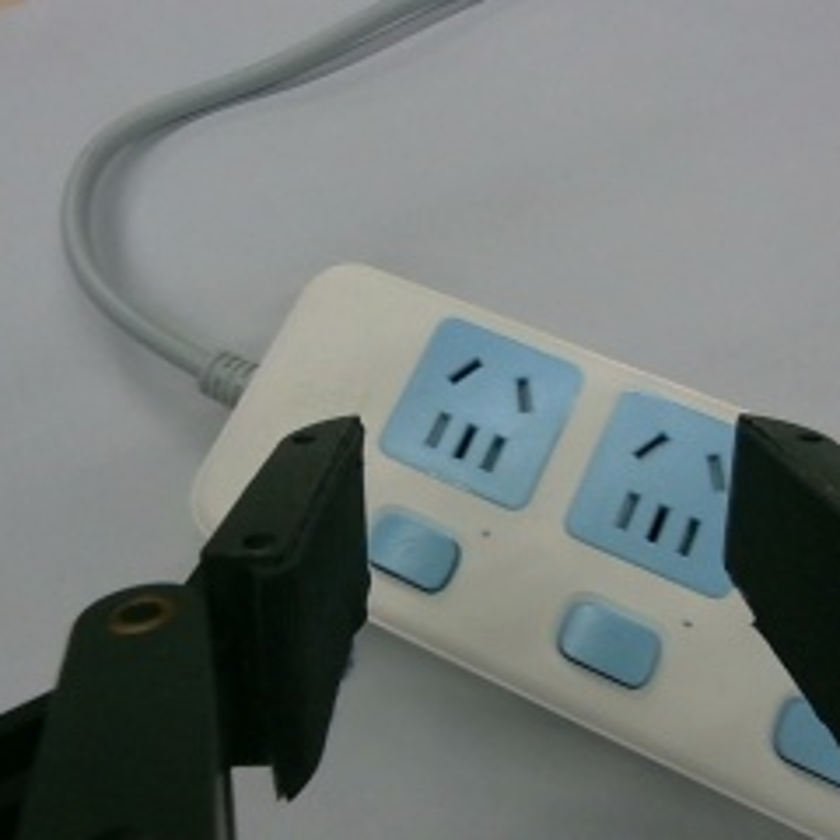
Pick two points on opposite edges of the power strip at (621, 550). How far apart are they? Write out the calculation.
Actual size: about 6.9 cm
Edges: (547, 704), (699, 392)
Apparent size = sqrt((699 - 547)^2 + (704 - 392)^2) = 347 px
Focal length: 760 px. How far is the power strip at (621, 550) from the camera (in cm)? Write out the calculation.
Depth = focal length * actual size / apparent size = 760 * 6.9 / 347 = 15.1 cm
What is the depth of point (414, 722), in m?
0.18
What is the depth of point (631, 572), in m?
0.15
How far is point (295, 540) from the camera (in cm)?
7.4
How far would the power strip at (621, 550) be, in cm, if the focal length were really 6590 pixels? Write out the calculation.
Depth = focal length * actual size / apparent size = 6590 * 6.9 / 347 = 131.0 cm
